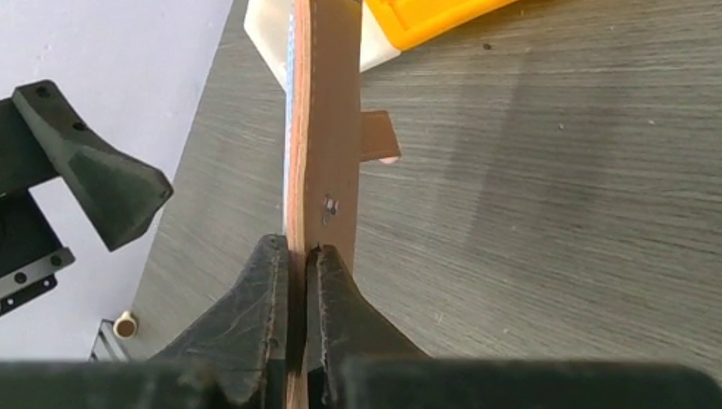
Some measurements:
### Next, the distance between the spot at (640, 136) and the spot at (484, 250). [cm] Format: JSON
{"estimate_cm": 9.2}

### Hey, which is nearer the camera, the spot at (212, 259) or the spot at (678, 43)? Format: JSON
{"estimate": "spot at (678, 43)"}

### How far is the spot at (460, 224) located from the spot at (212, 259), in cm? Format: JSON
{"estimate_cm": 30.7}

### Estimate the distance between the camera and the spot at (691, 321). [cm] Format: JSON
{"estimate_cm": 23.9}

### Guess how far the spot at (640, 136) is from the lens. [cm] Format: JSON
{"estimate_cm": 27.5}

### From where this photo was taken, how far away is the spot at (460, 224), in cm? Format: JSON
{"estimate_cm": 34.3}

